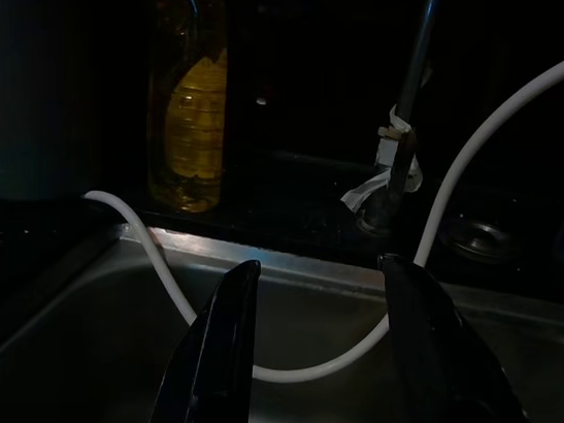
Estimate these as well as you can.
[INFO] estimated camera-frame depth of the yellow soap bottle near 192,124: 41.3 centimetres.
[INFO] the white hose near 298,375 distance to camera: 37.7 centimetres.
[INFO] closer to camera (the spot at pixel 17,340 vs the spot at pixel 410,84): The spot at pixel 17,340.
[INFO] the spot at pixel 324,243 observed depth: 41.0 centimetres.
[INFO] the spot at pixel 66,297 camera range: 34.3 centimetres.
